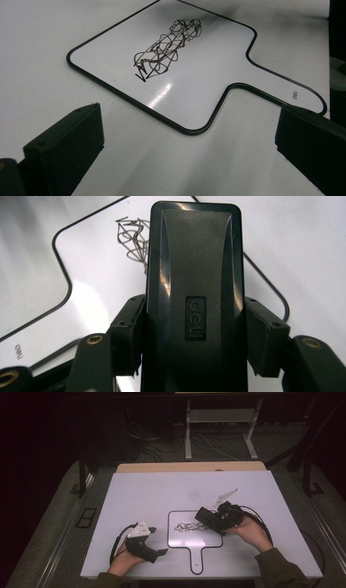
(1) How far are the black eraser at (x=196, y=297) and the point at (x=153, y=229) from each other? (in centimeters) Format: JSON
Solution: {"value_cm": 3.8}
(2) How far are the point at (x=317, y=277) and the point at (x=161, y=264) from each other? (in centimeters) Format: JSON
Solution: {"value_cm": 16.3}
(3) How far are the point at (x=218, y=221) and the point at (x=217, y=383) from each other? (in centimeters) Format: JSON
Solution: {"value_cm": 6.9}
